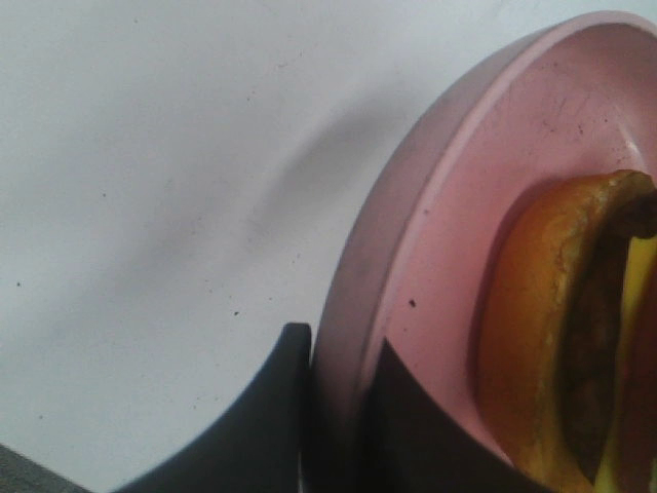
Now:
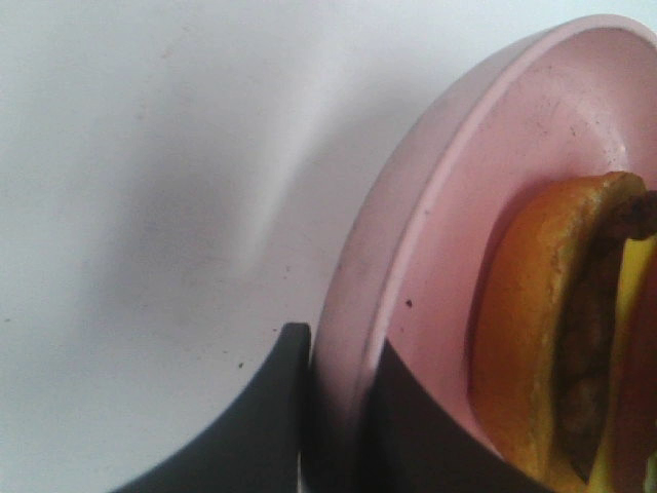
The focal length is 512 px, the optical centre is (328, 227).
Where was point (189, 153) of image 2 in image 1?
[267, 140]
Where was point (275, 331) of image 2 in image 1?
[267, 294]
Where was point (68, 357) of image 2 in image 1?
[128, 238]
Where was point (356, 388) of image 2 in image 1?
moved
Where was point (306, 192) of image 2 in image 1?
[329, 204]
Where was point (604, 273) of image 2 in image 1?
moved
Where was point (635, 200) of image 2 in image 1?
moved
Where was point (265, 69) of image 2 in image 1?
[338, 109]
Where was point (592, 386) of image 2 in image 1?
moved
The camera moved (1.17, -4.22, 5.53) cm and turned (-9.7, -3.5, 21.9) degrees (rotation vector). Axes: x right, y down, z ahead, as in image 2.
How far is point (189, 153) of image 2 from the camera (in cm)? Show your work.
Same point in image 1: (267, 140)
Lens distortion: small
Corrected for the turn = (267, 140) rotated by (9.7, 3.5, -21.9) degrees = (250, 75)
Disparity in y = 75 - 153 = -78 px
Pixels from centre = 75 - 227 = -152 px
Depth = (focal length * move down - pixels from centre * move ahead) / disparity = (512 * (-4.22) - (-152) * 5.53) / (-78) = (-2160.64 - (-840.56)) / (-78) = -1320.08 / (-78) = 16.9 cm
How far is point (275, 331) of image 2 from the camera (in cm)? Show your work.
Same point in image 1: (267, 294)
Lens distortion: small
Corrected for the turn = (267, 294) rotated by (9.7, 3.5, -21.9) degrees = (311, 221)
Disparity in y = 221 - 331 = -110 px
Pixels from centre = 221 - 227 = -6 px
Depth = (focal length * move down - pixels from centre * move ahead) / disparity = (512 * (-4.22) - (-6) * 5.53) / (-110) = (-2160.64 - (-33.18)) / (-110) = -2127.46 / (-110) = 19.3 cm
